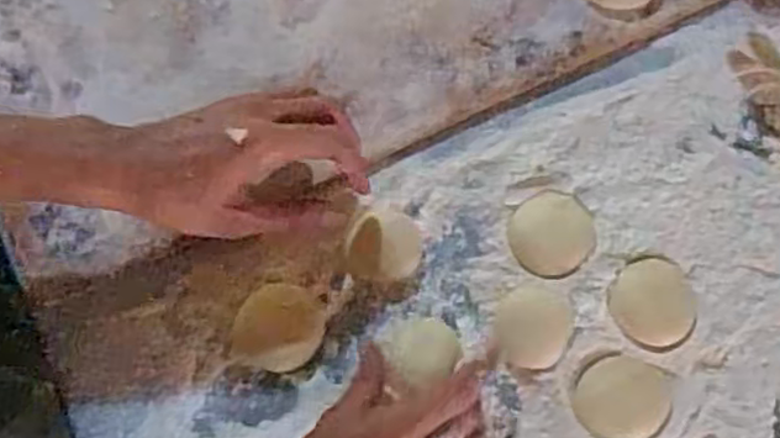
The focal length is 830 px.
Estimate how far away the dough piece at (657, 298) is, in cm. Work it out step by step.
Opposite edges: (653, 255), (653, 352)
Actual span ≈ 6.0 cm
Apparent span = 352 - 255 = 97 px
Depth = focal length × actual span / apparent span = 830 × 6.0 / 97 = 51.3 cm
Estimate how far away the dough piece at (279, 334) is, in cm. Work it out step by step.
Opposite edges: (230, 328), (326, 328)
Actual span ≈ 6.0 cm
Apparent span = 326 - 230 = 96 px
Depth = focal length × actual span / apparent span = 830 × 6.0 / 96 = 51.9 cm
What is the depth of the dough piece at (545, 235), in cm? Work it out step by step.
Opposite edges: (506, 235), (596, 235)
Actual span ≈ 5.7 cm
Apparent span = 596 - 506 = 90 px
Depth = focal length × actual span / apparent span = 830 × 5.7 / 90 = 52.6 cm
